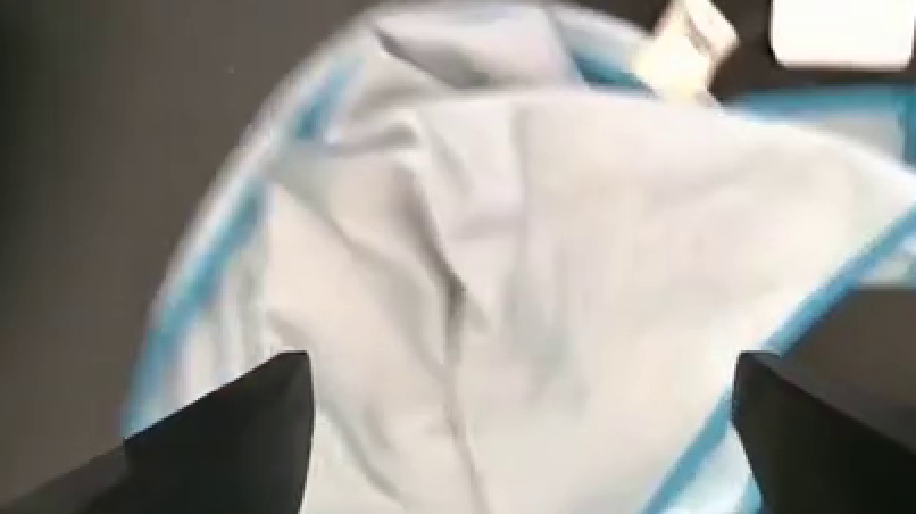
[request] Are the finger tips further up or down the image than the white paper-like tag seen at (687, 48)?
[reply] down
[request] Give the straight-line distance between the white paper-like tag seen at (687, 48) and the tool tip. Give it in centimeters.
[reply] 17.2 cm
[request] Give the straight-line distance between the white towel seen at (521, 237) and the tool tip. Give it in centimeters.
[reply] 10.9 cm
